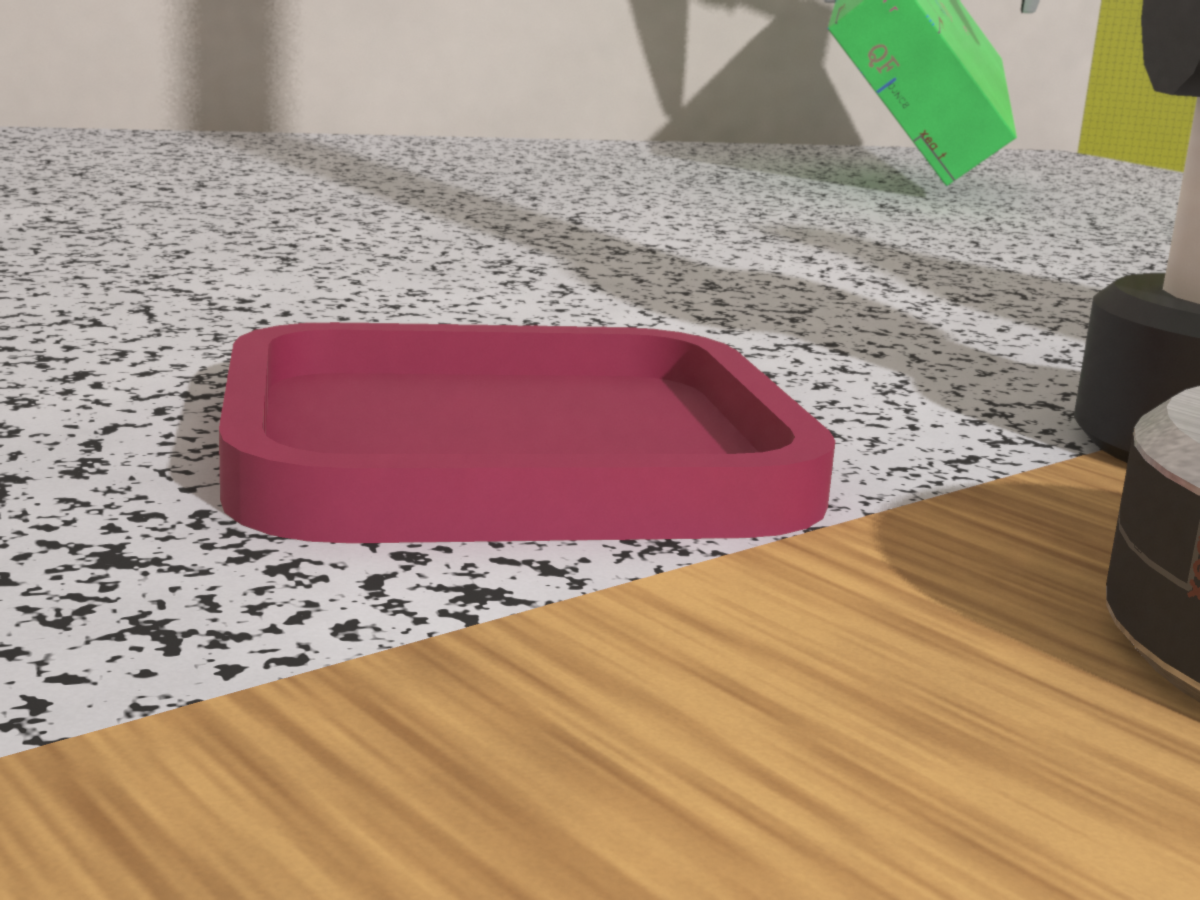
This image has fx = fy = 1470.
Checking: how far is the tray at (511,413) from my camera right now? 31 cm.
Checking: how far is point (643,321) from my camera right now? 42 cm.
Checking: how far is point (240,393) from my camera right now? 28 cm.
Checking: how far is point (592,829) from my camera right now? 17 cm.
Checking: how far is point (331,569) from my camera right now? 23 cm.
